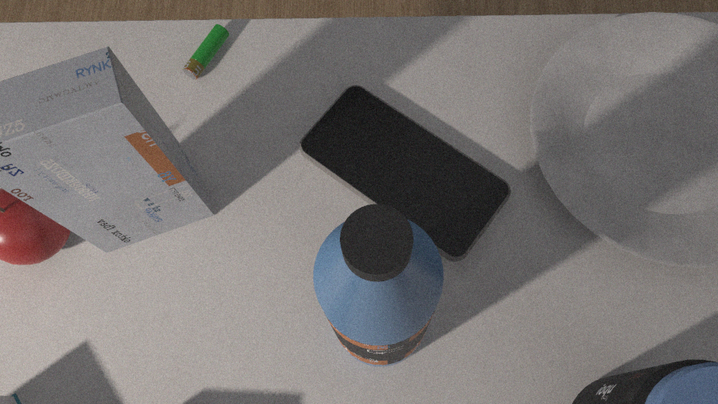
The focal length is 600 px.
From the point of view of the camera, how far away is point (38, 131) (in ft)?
0.991

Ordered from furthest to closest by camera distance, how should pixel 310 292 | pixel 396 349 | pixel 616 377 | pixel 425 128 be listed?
pixel 425 128, pixel 310 292, pixel 616 377, pixel 396 349

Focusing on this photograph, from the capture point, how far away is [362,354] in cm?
36.7

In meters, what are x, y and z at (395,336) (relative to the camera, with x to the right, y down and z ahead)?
(0.018, 0.065, 0.291)

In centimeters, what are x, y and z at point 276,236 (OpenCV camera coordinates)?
(-6.3, 2.7, 46.1)

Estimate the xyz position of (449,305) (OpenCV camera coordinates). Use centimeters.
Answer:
(6.5, 7.5, 43.8)

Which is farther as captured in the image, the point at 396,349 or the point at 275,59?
the point at 275,59

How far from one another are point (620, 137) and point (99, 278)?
1.362 feet

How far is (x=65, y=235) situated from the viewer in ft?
1.451

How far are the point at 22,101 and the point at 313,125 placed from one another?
223 millimetres

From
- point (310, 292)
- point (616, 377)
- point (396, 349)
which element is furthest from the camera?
point (310, 292)

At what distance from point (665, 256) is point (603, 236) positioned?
1.72 inches

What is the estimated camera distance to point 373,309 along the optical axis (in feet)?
0.901

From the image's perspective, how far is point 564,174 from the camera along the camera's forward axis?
1.483 ft

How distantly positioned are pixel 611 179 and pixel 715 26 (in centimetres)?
15.5

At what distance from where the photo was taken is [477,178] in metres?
0.462

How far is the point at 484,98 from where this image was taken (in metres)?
0.495

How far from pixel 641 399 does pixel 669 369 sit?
2.2 centimetres

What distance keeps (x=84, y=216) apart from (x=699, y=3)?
1543 mm

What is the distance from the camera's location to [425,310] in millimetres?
291

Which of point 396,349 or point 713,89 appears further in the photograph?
point 713,89

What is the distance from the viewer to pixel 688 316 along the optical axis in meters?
0.428
